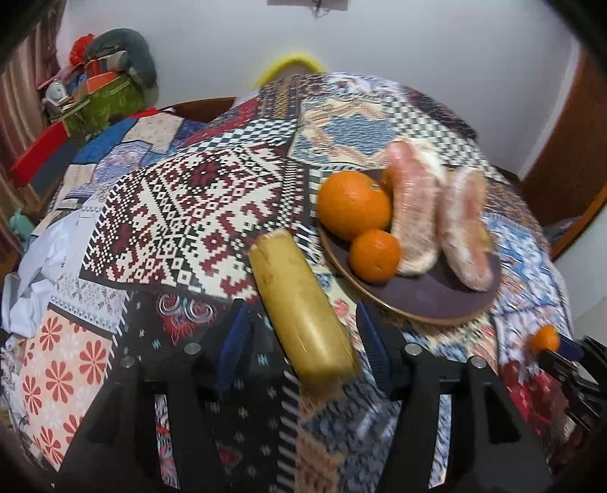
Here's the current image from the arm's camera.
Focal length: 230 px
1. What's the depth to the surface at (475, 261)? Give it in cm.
about 15 cm
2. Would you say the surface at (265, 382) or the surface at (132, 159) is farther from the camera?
the surface at (132, 159)
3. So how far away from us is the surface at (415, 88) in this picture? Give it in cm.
about 107 cm
